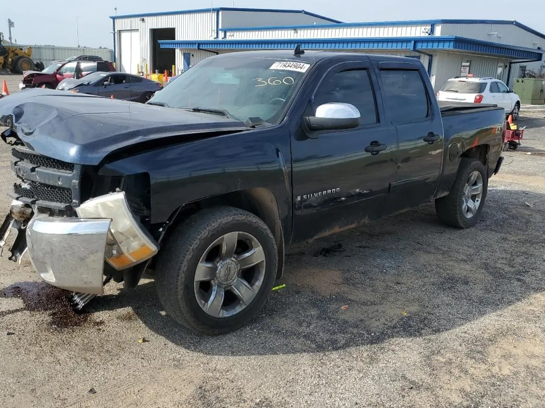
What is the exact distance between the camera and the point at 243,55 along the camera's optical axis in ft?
15.5

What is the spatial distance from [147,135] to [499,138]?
5.05 meters

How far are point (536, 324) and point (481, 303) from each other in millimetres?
440

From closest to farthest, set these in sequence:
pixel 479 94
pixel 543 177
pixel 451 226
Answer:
pixel 451 226 < pixel 543 177 < pixel 479 94

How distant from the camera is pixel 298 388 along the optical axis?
309 cm

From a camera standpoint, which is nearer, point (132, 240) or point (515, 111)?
point (132, 240)

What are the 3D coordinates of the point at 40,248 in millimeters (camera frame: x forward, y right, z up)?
(3057, -1356, -261)

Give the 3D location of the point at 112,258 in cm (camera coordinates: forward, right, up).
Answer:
(309, -94, -32)

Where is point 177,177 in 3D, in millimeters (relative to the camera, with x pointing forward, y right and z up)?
(3162, -574, 164)

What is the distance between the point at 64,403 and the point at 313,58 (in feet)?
10.2

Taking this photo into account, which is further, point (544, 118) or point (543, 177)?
point (544, 118)

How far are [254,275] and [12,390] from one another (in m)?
1.64

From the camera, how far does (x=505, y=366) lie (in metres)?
3.43

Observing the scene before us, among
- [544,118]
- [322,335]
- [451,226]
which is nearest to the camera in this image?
[322,335]

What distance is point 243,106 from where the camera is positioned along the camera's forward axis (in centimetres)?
414

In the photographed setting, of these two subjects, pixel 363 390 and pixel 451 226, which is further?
pixel 451 226

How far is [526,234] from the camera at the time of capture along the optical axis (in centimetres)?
632

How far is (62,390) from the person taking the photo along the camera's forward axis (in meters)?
2.99

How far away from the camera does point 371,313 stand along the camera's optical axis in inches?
159

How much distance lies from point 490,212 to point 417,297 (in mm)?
3394

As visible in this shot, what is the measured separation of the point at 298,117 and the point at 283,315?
149 centimetres

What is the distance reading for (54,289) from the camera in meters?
4.26

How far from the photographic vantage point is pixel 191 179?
127 inches
